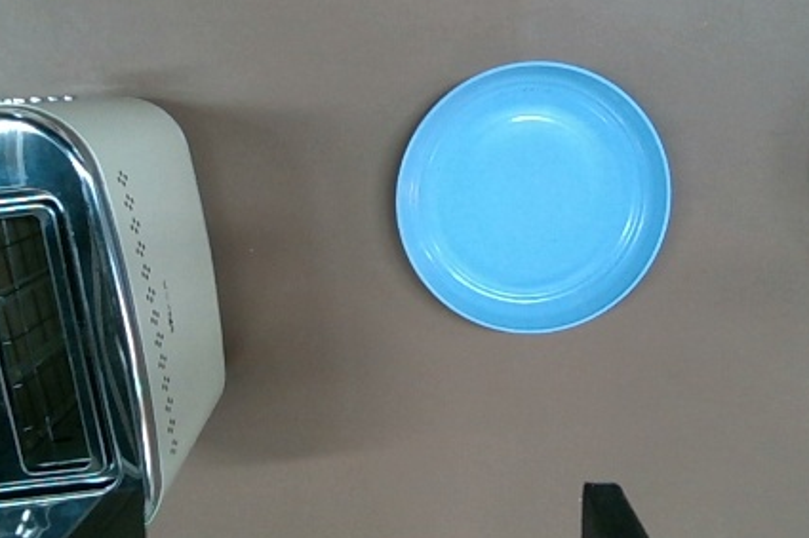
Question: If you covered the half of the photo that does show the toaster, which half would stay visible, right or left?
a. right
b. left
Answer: a.

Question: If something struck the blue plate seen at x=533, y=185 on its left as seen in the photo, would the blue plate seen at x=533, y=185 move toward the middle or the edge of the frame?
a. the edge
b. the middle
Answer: a.

